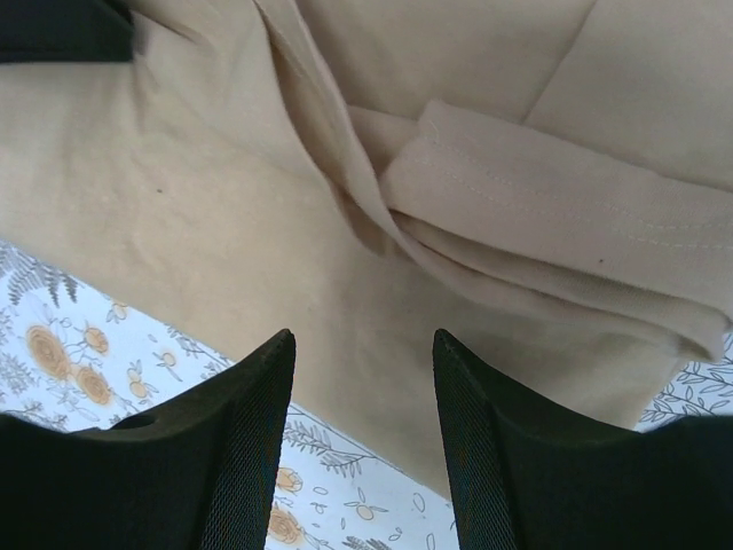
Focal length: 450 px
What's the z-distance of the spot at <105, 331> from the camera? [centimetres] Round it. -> 26
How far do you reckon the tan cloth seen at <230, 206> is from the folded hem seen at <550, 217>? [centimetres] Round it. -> 13
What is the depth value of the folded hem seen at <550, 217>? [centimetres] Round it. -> 13
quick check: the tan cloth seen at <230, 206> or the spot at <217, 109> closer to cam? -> spot at <217, 109>
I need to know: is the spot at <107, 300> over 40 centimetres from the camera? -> no
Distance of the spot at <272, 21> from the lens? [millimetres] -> 141
